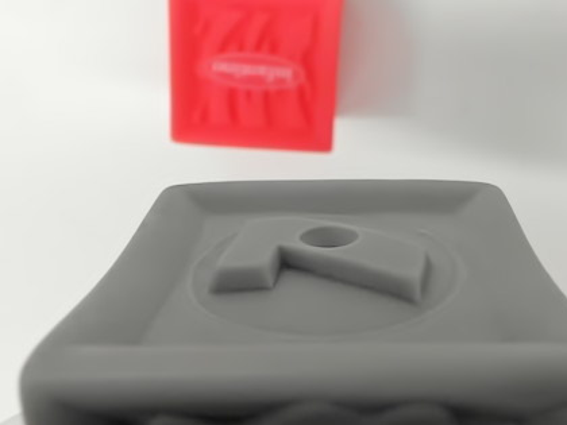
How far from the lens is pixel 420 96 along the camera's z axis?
268mm

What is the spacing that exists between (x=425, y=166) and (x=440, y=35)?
0.175ft

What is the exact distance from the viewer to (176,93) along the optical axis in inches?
8.85

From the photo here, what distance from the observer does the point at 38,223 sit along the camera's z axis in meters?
0.302

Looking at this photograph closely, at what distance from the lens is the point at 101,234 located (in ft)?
0.988

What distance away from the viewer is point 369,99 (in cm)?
27.0

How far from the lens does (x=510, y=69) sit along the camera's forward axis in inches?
10.26

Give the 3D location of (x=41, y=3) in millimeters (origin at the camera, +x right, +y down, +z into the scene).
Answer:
(-93, -81, 270)

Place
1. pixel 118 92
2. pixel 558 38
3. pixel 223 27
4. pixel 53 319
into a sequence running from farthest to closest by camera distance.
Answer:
pixel 53 319
pixel 118 92
pixel 558 38
pixel 223 27

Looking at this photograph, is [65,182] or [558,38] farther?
[65,182]

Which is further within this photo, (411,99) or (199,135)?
(411,99)

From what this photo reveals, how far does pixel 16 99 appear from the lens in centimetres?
28.4

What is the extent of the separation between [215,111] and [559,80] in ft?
0.449

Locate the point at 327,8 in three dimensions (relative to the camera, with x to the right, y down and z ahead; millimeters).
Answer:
(14, -64, 211)

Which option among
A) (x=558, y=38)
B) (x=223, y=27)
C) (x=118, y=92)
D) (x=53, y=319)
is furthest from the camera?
(x=53, y=319)

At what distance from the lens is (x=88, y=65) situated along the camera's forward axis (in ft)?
0.907

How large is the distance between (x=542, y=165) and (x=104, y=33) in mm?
183

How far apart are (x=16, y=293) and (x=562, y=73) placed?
249 millimetres

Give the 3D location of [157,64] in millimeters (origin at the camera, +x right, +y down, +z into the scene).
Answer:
(-50, -59, 274)

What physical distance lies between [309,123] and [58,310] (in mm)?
158

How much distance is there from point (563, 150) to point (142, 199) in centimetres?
17.5

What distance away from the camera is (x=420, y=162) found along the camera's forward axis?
0.909 ft

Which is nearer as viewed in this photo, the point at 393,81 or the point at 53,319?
the point at 393,81
